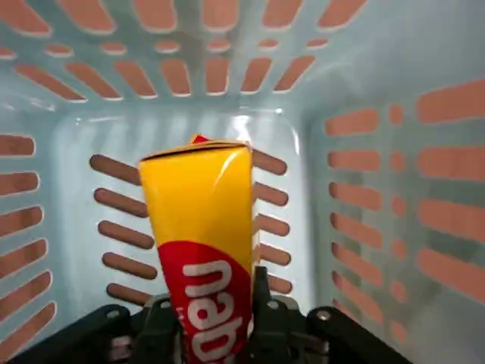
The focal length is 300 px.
The point at x=431, y=183 appears at a camera distance of 0.107 m.
The point at x=173, y=158 appears at a camera distance of 0.085 m.
The point at x=287, y=323 appears at a camera distance of 0.097 m.
The yellow snack box at pixel x=204, y=220 appears at a camera distance of 0.088 m.
The point at x=233, y=109 appears at a camera distance of 0.191 m.
